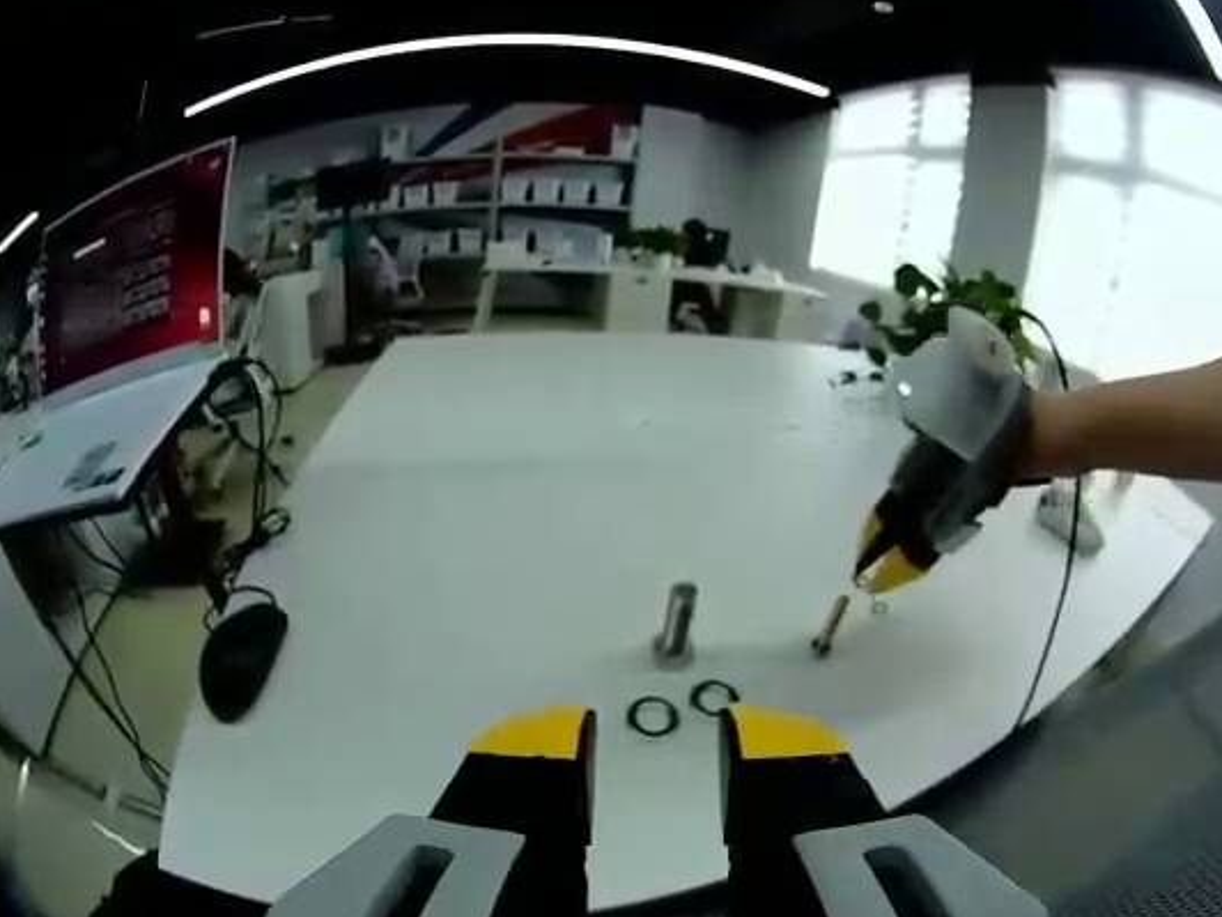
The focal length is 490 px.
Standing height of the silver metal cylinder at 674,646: 6.6 cm.
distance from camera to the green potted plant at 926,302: 91.3 cm.
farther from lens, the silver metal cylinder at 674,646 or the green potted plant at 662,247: The green potted plant.
